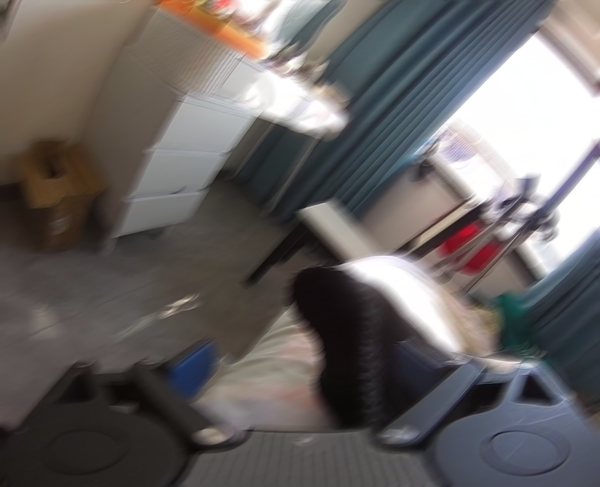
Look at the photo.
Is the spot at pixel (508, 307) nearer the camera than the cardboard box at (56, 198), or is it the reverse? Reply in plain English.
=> Out of the spot at pixel (508, 307) and the cardboard box at (56, 198), closest to the camera is the cardboard box at (56, 198).
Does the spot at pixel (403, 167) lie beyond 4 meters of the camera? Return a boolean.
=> False
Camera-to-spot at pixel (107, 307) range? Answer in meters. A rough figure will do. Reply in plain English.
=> Seen from the camera, the spot at pixel (107, 307) lies at a depth of 0.8 meters.
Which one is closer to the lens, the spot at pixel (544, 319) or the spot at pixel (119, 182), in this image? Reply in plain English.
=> Depth-wise, of the spot at pixel (544, 319) and the spot at pixel (119, 182), the nearer is the spot at pixel (119, 182).
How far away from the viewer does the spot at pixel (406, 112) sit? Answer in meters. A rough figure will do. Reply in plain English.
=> The range from the camera to the spot at pixel (406, 112) is 1.6 meters.
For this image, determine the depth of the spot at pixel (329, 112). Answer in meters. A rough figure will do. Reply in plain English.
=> Along the camera's viewing axis, the spot at pixel (329, 112) is 1.4 meters out.
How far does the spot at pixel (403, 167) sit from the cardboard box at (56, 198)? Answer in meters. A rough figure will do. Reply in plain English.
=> distance from the cardboard box at (56, 198) to the spot at pixel (403, 167) is roughly 1.6 meters
